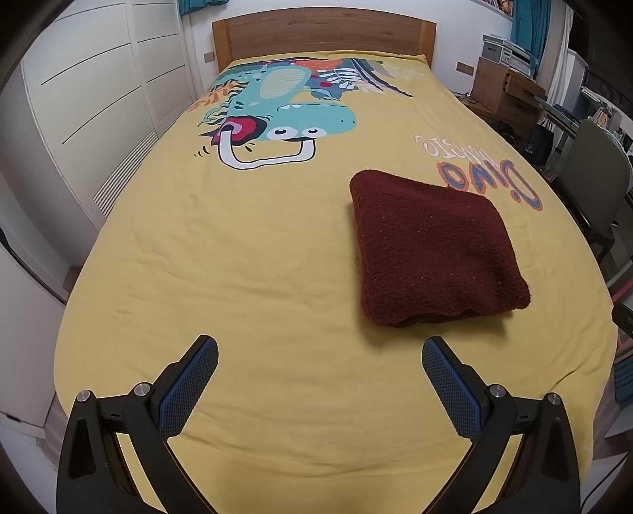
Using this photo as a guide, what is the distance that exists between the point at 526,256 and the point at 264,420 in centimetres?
52.8

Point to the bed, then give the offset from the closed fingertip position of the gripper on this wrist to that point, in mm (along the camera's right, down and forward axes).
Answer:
[245,253], offset (-115, -57, 240)

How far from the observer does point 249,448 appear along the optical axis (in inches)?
8.68

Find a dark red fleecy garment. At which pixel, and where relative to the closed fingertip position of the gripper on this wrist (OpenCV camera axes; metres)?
(431, 245), offset (0.144, -0.063, 0.158)

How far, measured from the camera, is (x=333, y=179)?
0.46 m

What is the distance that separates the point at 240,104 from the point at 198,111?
9.51 inches

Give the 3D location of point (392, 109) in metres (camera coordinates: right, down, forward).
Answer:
(0.263, -0.572, 0.717)

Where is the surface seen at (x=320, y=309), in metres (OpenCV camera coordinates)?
(0.001, 0.054, 0.318)

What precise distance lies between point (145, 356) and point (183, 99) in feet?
5.83

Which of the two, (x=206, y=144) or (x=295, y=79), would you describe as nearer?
(x=206, y=144)

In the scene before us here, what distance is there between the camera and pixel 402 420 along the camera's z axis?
23.5 cm

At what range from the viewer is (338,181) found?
456mm

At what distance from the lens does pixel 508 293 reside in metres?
0.25

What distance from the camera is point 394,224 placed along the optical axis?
297 millimetres

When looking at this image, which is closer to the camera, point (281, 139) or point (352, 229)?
point (352, 229)

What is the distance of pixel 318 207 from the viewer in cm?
41.9

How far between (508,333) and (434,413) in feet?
0.57

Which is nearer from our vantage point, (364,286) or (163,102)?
(364,286)

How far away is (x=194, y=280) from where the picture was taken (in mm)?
347
